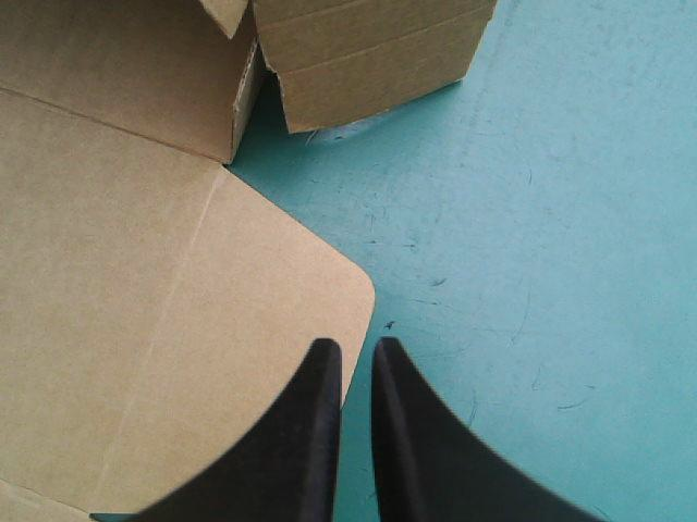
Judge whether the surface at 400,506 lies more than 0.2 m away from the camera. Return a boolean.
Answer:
false
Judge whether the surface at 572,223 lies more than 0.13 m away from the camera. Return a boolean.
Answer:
true
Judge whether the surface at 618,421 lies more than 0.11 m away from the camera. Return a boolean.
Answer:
true
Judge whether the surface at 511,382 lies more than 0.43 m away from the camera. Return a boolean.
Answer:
false
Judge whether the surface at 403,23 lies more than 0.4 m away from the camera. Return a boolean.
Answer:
false
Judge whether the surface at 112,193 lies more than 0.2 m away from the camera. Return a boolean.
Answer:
true
